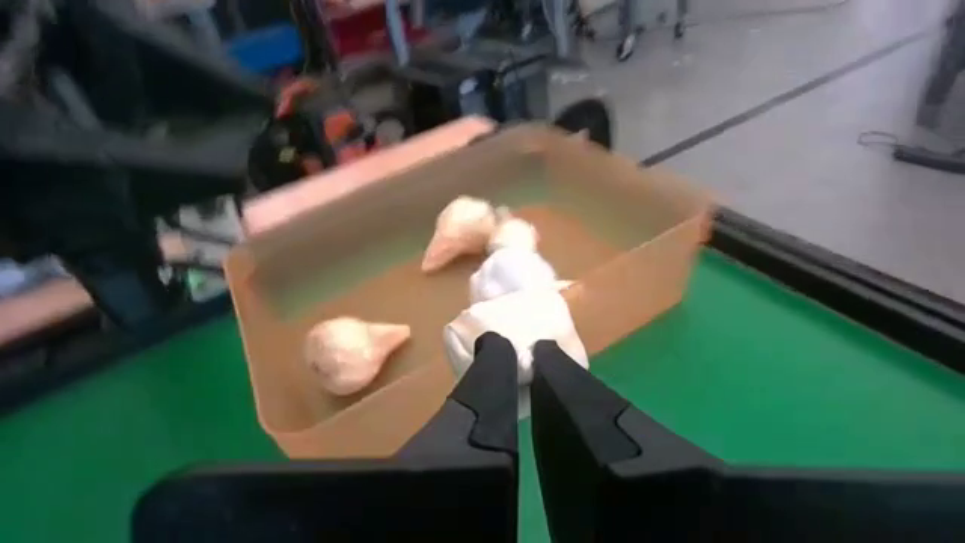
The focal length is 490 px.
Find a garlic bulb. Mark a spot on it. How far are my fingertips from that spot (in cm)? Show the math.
Where the fingertips would meet: pixel (532, 356), depth ≈ 10.9 cm
Garlic bulb: pixel (350, 344), depth ≈ 27.9 cm
Ahead = object depth - fingertip depth = 27.9 - 10.9 = 17.0 cm
Right of the fingertips ≈ -8.8 cm
Down from the fingertips ≈ 2.2 cm
Total distance = √(ahead² + right² + down²) = √(17.0² + (-8.8)² + 2.2²) = 19.3 cm
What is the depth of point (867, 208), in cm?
168.3
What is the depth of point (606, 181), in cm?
34.1
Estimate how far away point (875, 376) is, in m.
0.24
